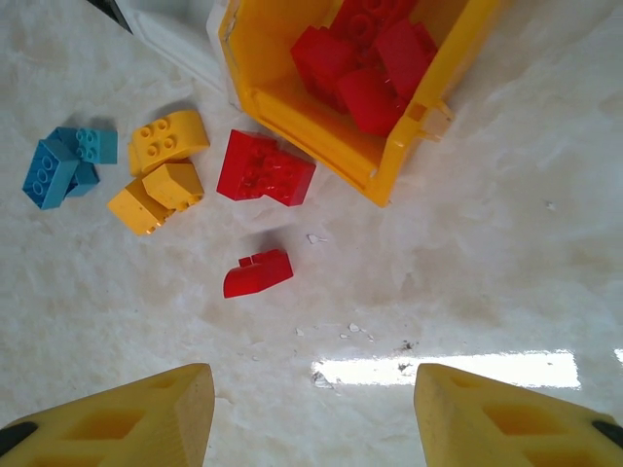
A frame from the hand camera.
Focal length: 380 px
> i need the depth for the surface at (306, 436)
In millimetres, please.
around 321 mm
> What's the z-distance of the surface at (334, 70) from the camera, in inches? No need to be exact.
around 8 in
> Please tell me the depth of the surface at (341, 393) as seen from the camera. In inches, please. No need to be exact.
around 12 in
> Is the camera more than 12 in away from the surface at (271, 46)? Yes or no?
no
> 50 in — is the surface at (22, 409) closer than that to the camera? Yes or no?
yes
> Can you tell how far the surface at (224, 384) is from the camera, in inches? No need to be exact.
around 14 in
